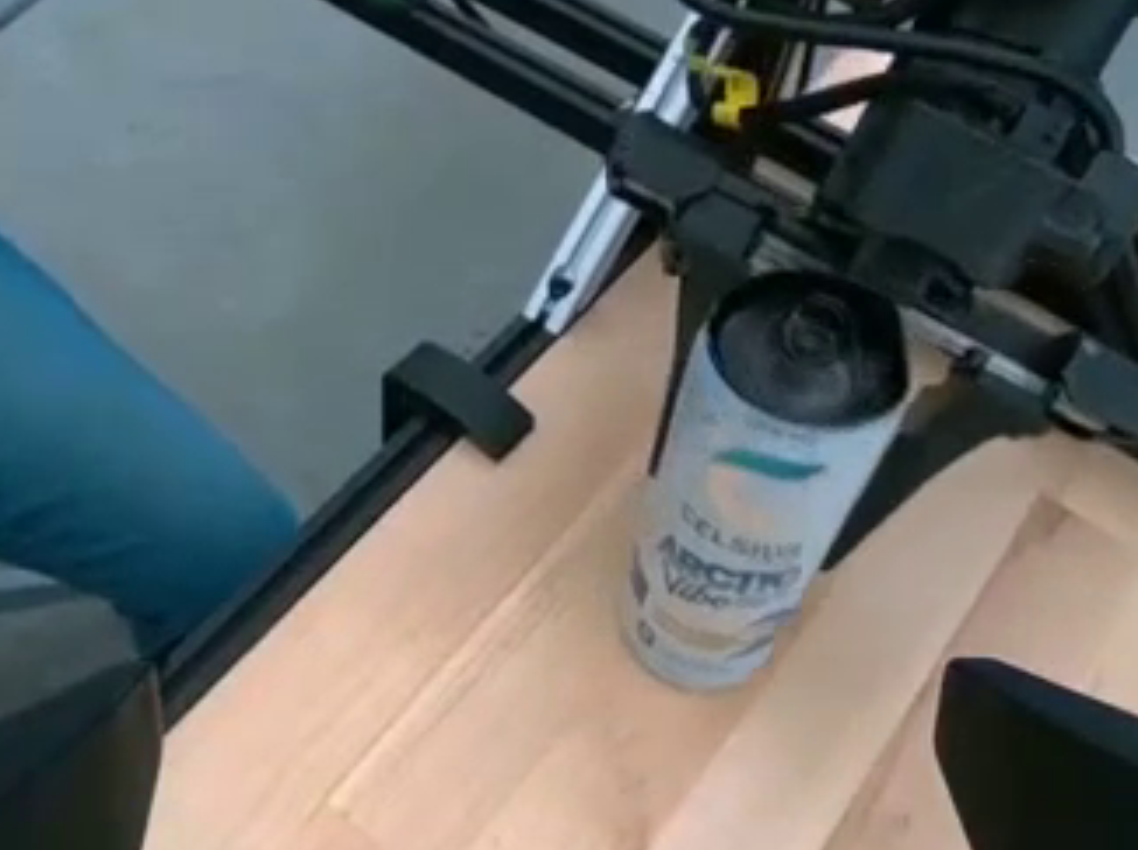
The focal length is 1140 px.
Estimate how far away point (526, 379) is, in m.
0.47
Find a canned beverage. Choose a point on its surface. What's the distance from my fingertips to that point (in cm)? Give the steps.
Where the fingertips would meet: at (567, 701), depth ≈ 10.9 cm
Canned beverage: at (796, 365), depth ≈ 28.9 cm
Forward = object depth − fingertip depth = 28.9 − 10.9 = 18.0 cm
Right of the fingertips ≈ 7.6 cm
Down from the fingertips ≈ -5.5 cm
Distance = √(forward² + right² + down²) = √(18.0² + 7.6² + (-5.5)²) = 20.3 cm
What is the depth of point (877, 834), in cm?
38.2
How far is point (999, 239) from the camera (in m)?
0.28
